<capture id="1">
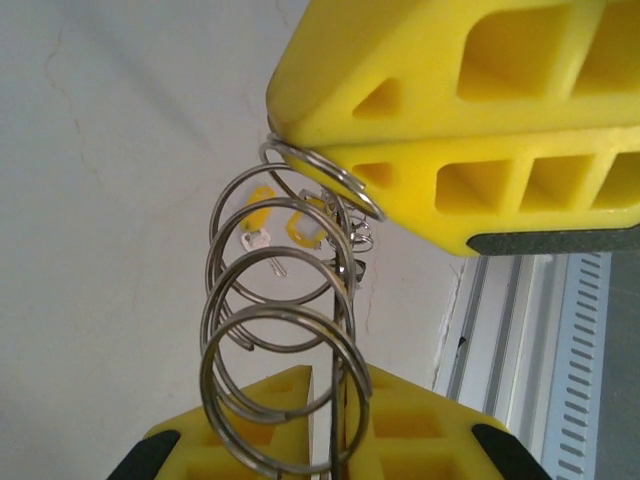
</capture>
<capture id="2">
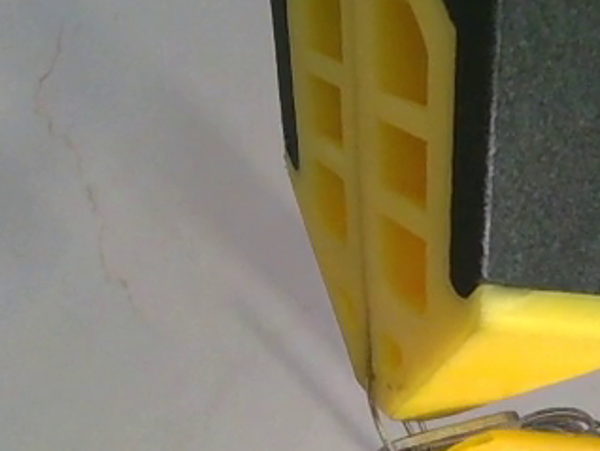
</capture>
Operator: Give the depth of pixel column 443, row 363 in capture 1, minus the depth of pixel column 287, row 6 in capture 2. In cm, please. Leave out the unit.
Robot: 21.6
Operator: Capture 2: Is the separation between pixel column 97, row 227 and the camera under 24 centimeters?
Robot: No.
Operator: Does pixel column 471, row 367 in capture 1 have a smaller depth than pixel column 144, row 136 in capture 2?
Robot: Yes.
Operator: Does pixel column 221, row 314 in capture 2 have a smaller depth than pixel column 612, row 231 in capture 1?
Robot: No.
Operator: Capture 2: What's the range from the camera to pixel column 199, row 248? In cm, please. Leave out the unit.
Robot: 39.8
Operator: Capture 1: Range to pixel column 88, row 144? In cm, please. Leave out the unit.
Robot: 37.5
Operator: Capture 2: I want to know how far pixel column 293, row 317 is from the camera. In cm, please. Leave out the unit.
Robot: 36.5
